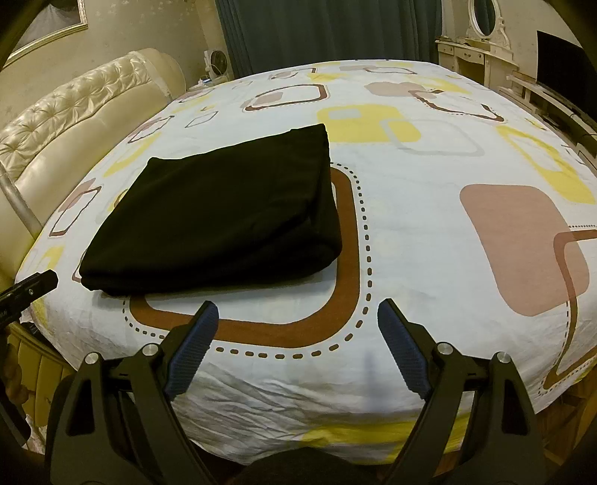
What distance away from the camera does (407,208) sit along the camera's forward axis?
221 millimetres

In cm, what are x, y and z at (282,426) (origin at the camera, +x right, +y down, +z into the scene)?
(-1.3, 13.5, 12.7)

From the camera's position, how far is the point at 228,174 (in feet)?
0.738

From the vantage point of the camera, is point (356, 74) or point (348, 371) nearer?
point (348, 371)

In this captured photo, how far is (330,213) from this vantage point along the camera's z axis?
0.183 meters

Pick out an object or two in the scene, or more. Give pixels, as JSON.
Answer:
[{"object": "brown dashed square", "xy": [347, 239]}]

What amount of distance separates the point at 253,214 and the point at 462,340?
0.189m

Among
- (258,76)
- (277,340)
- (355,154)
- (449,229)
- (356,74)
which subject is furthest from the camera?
(258,76)

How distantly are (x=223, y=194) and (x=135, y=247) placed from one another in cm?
10.8

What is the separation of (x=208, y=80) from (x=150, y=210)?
2.122 metres

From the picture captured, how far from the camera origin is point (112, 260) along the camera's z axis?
0.603 feet

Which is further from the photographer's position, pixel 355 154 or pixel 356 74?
pixel 356 74

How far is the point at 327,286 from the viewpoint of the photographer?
0.181 meters

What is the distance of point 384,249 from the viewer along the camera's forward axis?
0.638 feet

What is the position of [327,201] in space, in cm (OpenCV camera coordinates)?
(2.3, -3.4, 19.1)

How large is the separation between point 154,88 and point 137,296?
1685 mm

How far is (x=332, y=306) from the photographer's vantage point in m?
0.169

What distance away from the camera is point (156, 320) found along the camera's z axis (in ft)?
0.596
